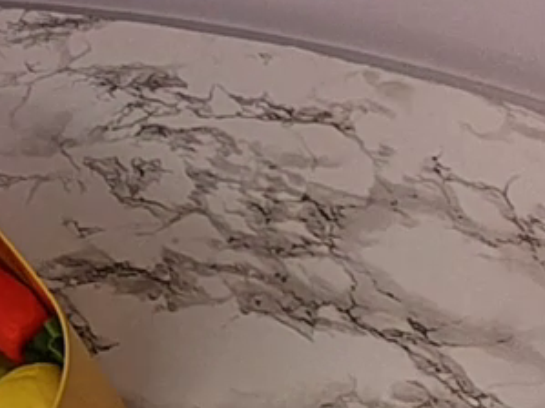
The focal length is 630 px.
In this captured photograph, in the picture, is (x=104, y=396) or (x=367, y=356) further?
(x=367, y=356)

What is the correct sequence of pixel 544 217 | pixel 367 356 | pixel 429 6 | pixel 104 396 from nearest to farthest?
1. pixel 104 396
2. pixel 367 356
3. pixel 544 217
4. pixel 429 6

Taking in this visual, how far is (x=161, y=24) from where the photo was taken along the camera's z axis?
560mm

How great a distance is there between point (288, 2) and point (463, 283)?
274 mm

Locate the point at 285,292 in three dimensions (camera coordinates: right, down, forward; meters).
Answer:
(0.008, 0.052, 0.373)

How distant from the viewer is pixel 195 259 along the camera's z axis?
39.7 centimetres

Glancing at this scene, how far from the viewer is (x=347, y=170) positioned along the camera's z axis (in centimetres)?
42.1

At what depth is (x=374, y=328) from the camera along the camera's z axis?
35.0 cm

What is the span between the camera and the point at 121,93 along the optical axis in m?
0.51

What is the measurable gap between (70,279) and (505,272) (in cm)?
27.9

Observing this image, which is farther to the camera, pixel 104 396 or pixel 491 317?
pixel 491 317

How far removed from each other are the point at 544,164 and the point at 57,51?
0.43 m

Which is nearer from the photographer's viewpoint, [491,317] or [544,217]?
[491,317]

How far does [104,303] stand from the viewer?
38.8 centimetres

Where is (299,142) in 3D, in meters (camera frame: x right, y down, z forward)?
(0.019, -0.043, 0.442)

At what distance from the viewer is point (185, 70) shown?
1.674 feet

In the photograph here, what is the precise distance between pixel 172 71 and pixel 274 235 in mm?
192

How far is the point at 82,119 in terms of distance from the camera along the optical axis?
0.50 meters

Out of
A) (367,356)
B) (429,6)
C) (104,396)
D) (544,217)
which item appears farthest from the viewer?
(429,6)

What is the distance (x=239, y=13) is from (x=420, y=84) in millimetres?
176

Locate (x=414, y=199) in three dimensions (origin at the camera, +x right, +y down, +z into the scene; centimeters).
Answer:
(9.1, -0.4, 39.8)

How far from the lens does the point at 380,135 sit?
1.426 ft

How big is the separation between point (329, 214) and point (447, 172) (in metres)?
0.09
